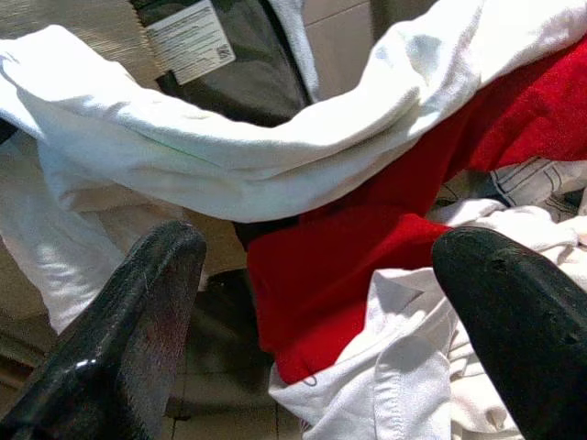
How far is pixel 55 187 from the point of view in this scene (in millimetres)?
248

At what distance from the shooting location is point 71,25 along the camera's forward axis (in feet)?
0.92

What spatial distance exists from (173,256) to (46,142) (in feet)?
0.57

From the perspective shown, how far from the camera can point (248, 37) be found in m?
0.32

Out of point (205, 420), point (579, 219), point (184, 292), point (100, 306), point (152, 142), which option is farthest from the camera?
point (205, 420)

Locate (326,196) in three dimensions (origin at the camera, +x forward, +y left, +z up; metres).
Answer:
(0.232, -0.023, 0.011)

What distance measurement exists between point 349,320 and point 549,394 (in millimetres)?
194

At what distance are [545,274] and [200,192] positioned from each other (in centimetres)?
19.3

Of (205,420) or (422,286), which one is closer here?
(422,286)

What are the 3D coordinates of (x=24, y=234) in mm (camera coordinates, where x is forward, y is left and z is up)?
(297, 212, -15)

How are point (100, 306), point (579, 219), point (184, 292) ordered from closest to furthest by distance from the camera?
point (100, 306)
point (184, 292)
point (579, 219)

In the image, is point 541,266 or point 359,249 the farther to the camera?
point 359,249

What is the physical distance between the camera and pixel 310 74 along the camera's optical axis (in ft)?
1.25

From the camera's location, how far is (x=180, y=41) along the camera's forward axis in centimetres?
30.8

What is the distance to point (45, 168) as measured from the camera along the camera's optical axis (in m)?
0.24

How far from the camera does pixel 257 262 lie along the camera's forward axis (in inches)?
11.53

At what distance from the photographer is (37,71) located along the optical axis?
0.20 metres

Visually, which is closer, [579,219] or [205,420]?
[579,219]

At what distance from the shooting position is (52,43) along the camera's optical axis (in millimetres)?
218

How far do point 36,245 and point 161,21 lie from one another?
0.672 feet

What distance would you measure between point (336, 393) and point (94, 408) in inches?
7.78

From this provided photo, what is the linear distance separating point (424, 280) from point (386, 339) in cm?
4.3

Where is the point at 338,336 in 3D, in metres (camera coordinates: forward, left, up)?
(0.252, -0.033, -0.083)
